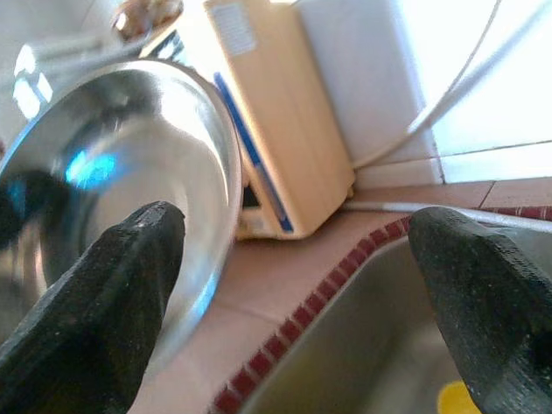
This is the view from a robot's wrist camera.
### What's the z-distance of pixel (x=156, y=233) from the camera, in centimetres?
Approx. 8.0 centimetres

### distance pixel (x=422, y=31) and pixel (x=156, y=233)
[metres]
Approx. 0.394 metres

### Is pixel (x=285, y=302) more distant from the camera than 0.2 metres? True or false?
True

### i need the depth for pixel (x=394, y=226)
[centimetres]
Approx. 39.6 centimetres

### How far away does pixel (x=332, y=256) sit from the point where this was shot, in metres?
Approx. 0.388 metres

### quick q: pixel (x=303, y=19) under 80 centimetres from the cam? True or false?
True

